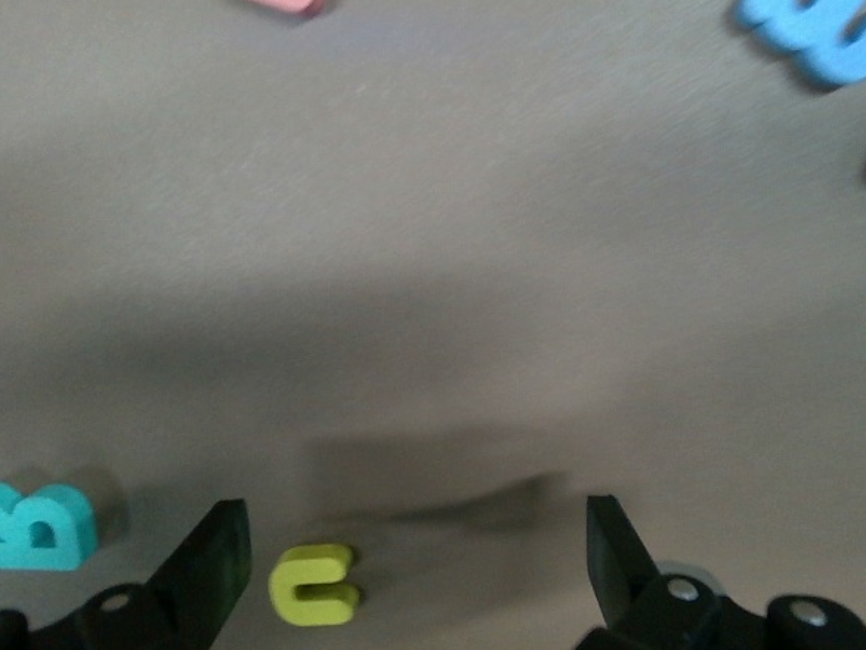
**Question:** Work out how far the blue letter @ column 835, row 58 is from the camera's viewpoint. No need to be exact.
**Answer:** Estimated at 14cm.

**Question:** My fingers vs the blue letter @ column 835, row 58: how far apart, left to right? No need to be exact.
**Answer:** Close to 10cm to the right.

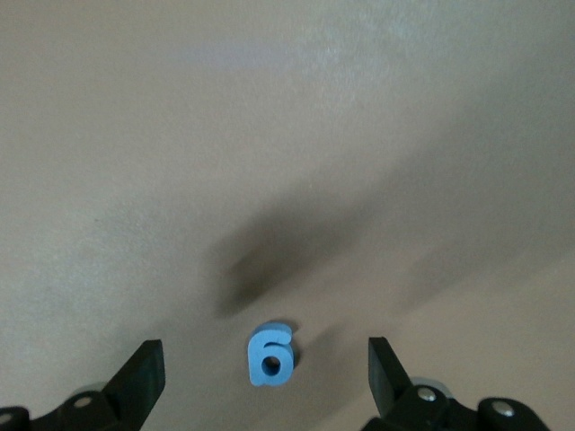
**Question:** Work out how far the blue letter is from the camera's viewpoint. No need to be exact.
**Answer:** Estimated at 18cm.

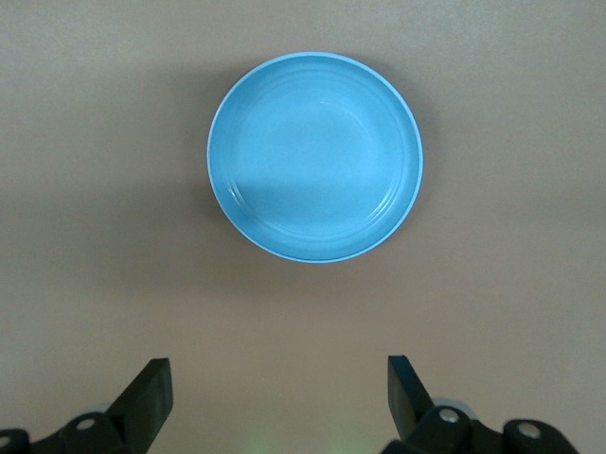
**Question:** Work out how far the blue plate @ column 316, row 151 is from the camera's viewpoint. No need to be exact.
**Answer:** Estimated at 35cm.

